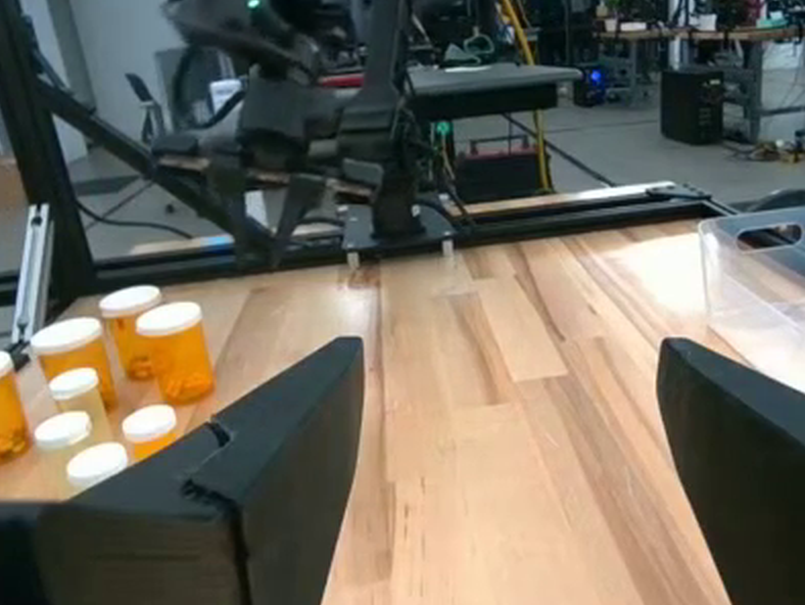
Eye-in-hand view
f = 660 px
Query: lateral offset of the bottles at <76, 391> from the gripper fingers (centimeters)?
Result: Left by 25.6 cm.
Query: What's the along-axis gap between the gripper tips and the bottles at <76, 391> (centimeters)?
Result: 26.3 cm.
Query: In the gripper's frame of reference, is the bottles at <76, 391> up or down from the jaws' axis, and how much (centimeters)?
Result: Down by 17.7 cm.
